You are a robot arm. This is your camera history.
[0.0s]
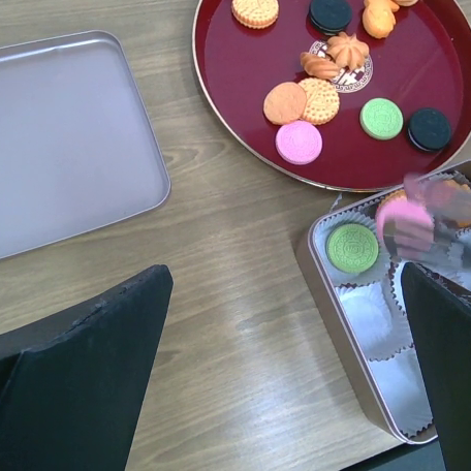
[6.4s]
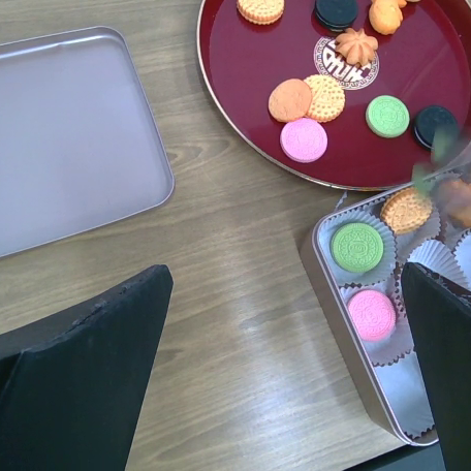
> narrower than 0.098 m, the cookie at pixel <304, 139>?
Yep
